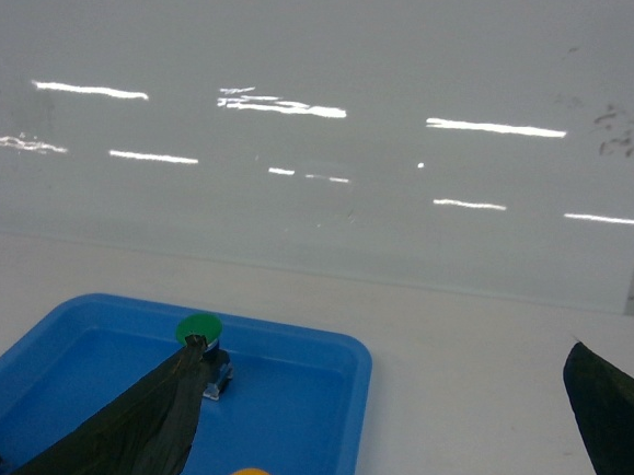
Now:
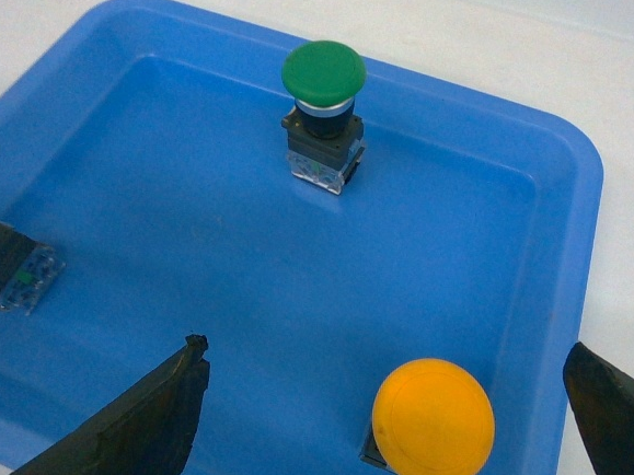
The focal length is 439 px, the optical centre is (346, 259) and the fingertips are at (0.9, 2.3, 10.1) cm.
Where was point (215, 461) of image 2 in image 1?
out of view
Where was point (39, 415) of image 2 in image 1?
out of view
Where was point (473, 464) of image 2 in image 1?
out of view
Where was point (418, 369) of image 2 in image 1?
[240, 472]
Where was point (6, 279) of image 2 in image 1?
out of view
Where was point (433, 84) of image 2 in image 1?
[275, 326]
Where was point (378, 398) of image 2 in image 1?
out of view
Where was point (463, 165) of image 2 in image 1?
[298, 370]
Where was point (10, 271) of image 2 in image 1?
out of view
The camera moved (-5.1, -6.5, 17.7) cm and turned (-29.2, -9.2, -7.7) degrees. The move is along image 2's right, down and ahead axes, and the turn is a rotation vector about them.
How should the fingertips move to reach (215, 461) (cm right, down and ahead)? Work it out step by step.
Same point in image 1: out of view, so can't triangulate
Depth by eye ≈ 20.6 cm
Right of the camera = (x − centre x) × depth / focal length = (215 − 346) × 20.6 / 439 = -6.1 cm
Down from the camera = (y − centre y) × depth / focal length = (461 − 259) × 20.6 / 439 = 9.5 cm
From the fingertips = (right, down, depth) − fingertips = (-6.1, 9.5, 20.6) − (0.9, 2.3, 10.1) = (-7.0, 7.2, 10.5) cm
Is that point where the fingertips would close? no
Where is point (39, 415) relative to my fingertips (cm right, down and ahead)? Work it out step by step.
Same point in image 1: out of view, so can't triangulate
Depth by eye ≈ 20.3 cm
Right of the camera = (x − centre x) × depth / focal length = (39 − 346) × 20.3 / 439 = -14.2 cm
Down from the camera = (y − centre y) × depth / focal length = (415 − 259) × 20.3 / 439 = 7.2 cm
From the fingertips = (right, down, depth) − fingertips = (-14.2, 7.2, 20.3) − (0.9, 2.3, 10.1) = (-15.1, 4.9, 10.2) cm
Is that point where the fingertips would close? no
